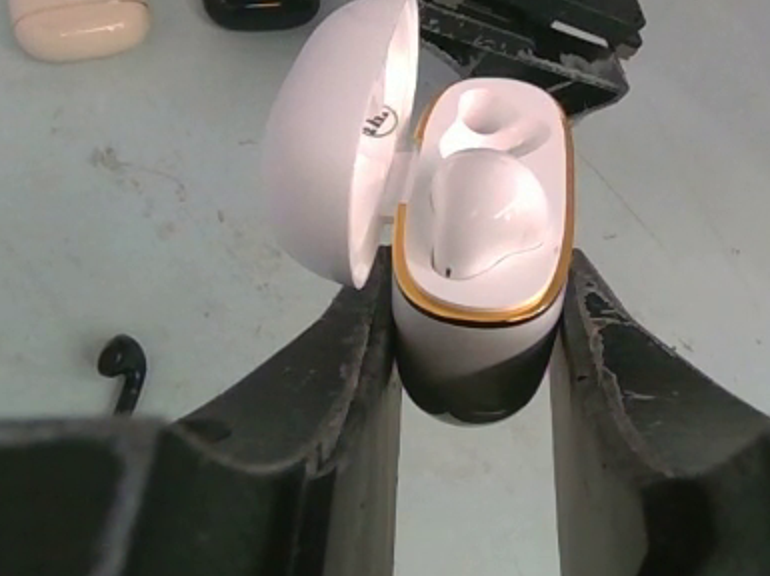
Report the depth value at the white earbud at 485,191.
Approximately 10.3 cm
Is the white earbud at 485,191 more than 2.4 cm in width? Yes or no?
No
